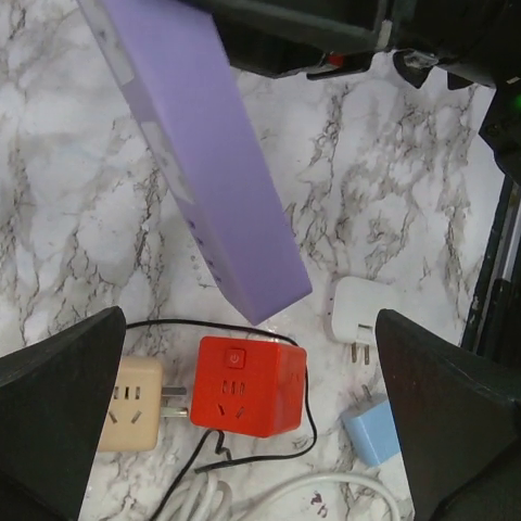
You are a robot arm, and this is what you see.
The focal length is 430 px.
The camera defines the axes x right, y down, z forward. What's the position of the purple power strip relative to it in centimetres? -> (-3.5, -7.0, 13.7)
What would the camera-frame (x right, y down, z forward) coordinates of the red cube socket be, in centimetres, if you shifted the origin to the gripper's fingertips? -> (-0.6, 5.4, 12.2)
